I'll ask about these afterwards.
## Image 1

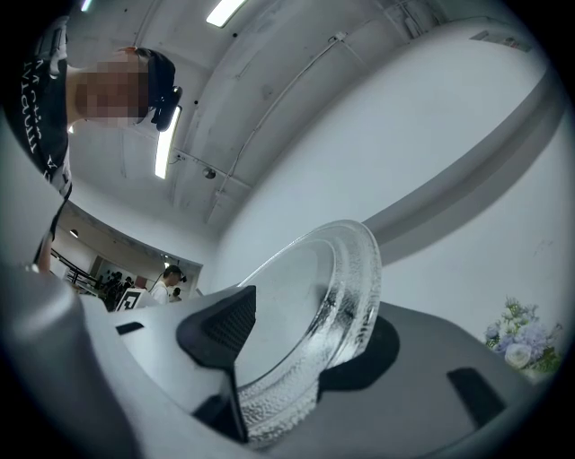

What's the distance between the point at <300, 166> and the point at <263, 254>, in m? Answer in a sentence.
A straight line from the point at <300, 166> to the point at <263, 254> would be 0.82 meters long.
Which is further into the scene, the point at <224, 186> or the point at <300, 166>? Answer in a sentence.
Seen from the camera, of the point at <224, 186> and the point at <300, 166> the further one is the point at <224, 186>.
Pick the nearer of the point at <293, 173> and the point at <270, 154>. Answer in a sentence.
Of the point at <293, 173> and the point at <270, 154>, the shallower in depth is the point at <293, 173>.
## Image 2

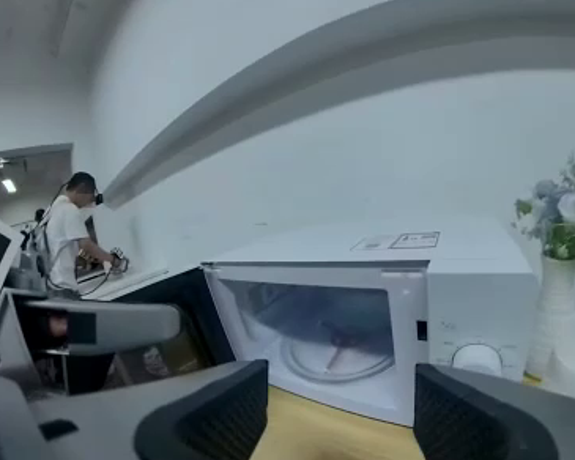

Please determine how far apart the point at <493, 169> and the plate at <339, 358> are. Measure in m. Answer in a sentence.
The distance from the point at <493, 169> to the plate at <339, 358> is 0.55 meters.
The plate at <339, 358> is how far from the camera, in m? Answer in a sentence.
The plate at <339, 358> appears at a camera distance of 0.37 meters.
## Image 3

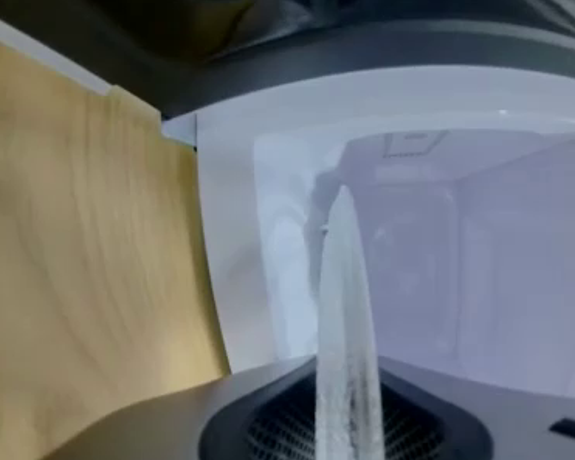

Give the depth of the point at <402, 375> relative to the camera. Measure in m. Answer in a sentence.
Relative to the camera, the point at <402, 375> sits at a depth of 0.07 meters.
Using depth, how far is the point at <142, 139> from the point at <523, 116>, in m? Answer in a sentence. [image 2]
In the real scene, the point at <142, 139> and the point at <523, 116> are separated by 1.59 meters, point to point.
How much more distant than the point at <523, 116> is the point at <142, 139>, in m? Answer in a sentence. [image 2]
The additional distance from the camera to the point at <142, 139>, beyond the point at <523, 116>, is 0.86 meters.
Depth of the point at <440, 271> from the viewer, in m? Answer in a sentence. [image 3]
The distance between the lens and the point at <440, 271> is 0.29 meters.
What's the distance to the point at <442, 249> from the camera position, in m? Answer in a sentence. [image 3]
In camera coordinates, the point at <442, 249> has a depth of 0.28 meters.
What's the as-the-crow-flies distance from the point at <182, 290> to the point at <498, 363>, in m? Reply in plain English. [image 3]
Straight-line distance, the point at <182, 290> to the point at <498, 363>: 0.33 meters.
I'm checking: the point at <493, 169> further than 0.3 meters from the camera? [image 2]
yes
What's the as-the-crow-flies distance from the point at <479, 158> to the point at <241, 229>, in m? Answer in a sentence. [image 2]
The Euclidean distance from the point at <479, 158> to the point at <241, 229> measures 0.90 meters.
